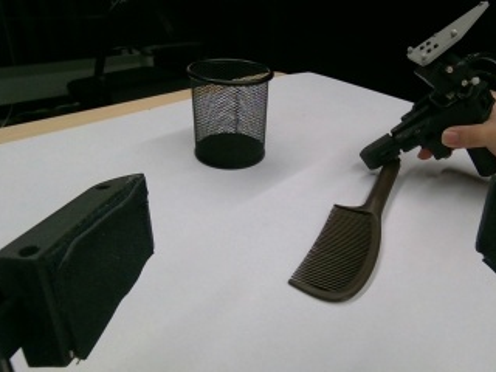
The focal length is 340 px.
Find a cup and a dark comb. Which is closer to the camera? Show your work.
Cup: at (230, 137), depth ≈ 35.4 cm
Dark comb: at (335, 268), depth ≈ 26.2 cm
Depths: 26.2 < 35.4
Closer: dark comb
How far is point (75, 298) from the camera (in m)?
0.07
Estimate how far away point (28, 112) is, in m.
1.49
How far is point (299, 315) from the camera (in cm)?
22.7
